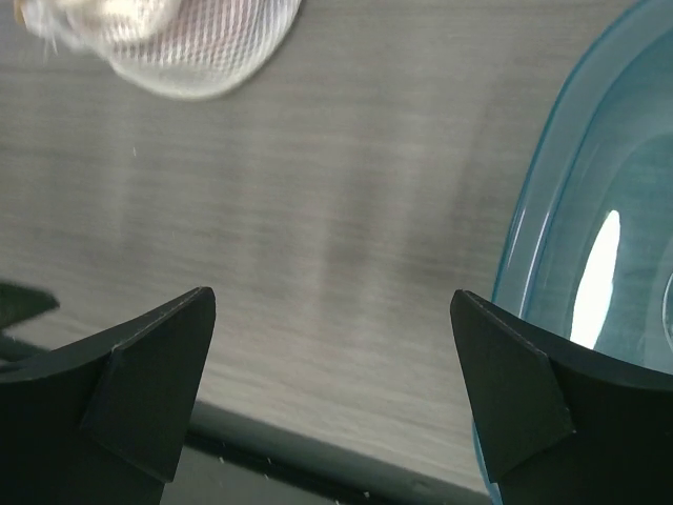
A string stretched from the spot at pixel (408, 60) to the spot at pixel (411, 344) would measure 17.1 centimeters.
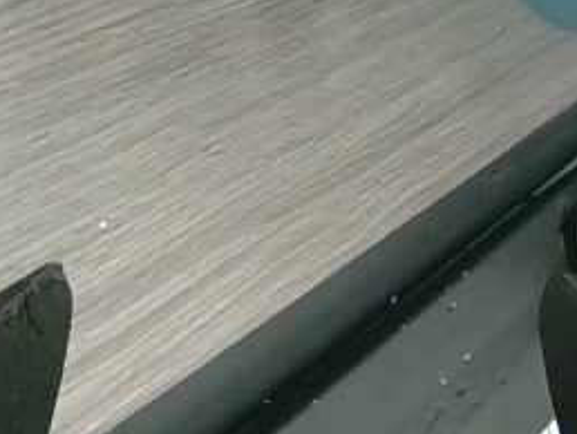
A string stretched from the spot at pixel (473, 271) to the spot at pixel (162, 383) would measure 16.7 centimeters.
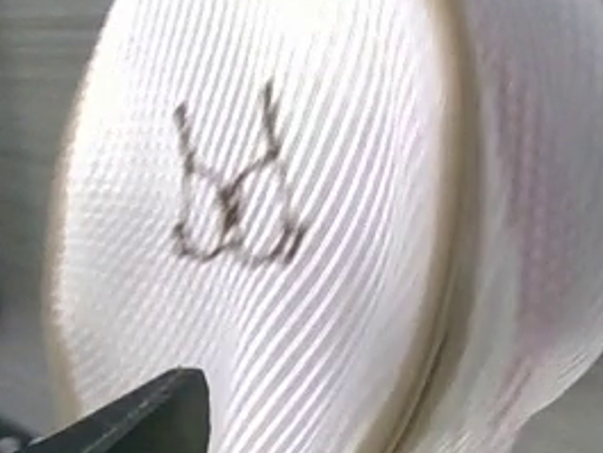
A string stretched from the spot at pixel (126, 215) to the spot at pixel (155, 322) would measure 3.0 centimeters.
